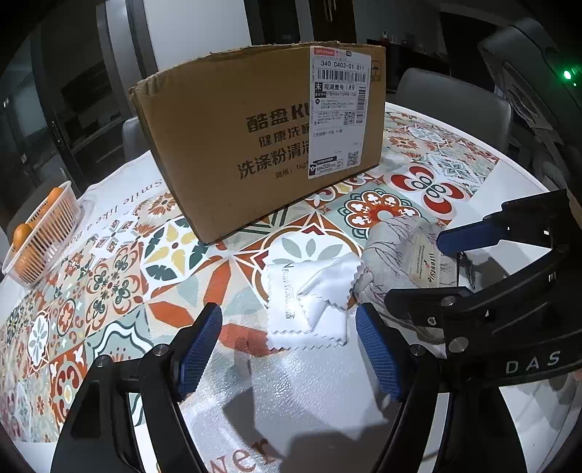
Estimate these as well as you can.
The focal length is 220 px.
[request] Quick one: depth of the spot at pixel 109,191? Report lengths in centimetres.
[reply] 34.2 cm
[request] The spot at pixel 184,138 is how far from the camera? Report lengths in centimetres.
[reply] 12.2 cm
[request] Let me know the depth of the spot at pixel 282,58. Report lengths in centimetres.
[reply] 11.5 cm
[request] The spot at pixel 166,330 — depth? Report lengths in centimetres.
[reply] 14.2 cm
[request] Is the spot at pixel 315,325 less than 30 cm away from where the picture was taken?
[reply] yes
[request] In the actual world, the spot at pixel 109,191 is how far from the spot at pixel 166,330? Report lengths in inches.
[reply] 15.2 in
